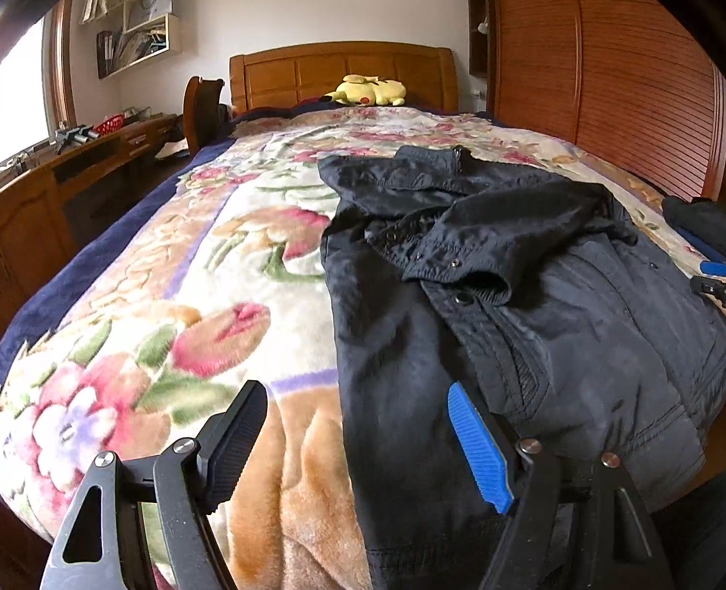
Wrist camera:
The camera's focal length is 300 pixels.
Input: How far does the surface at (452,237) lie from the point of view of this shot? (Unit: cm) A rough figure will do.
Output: About 27 cm
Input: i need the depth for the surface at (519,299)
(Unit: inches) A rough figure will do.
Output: About 9 in
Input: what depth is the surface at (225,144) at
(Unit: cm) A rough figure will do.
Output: About 101 cm
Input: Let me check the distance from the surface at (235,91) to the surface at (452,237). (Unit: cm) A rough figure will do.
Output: About 183 cm
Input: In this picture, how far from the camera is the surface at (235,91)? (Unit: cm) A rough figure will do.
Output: About 139 cm
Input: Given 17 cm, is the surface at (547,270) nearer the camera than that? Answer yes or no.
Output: No
